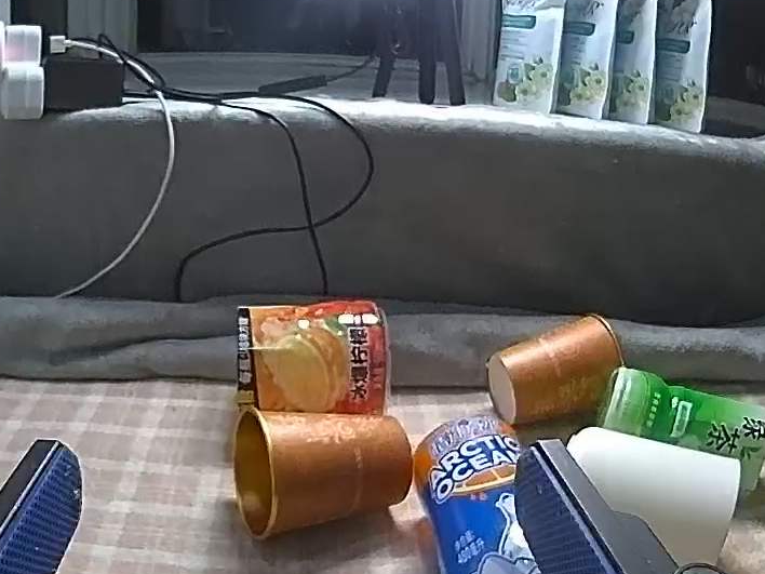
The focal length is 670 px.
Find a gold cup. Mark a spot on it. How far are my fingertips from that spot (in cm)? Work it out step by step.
Where the fingertips would meet: at (299, 446), depth ≈ 13.1 cm
Gold cup: at (302, 470), depth ≈ 31.2 cm
Forward = object depth - fingertip depth = 31.2 - 13.1 = 18.1 cm
Right of the fingertips ≈ 0.1 cm
Down from the fingertips ≈ 6.1 cm
Straight-line distance = √(forward² + right² + down²) = √(18.1² + 0.1² + 6.1²) = 19.1 cm
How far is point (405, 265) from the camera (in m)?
0.507
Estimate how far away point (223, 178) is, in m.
0.485
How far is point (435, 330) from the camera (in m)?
0.482
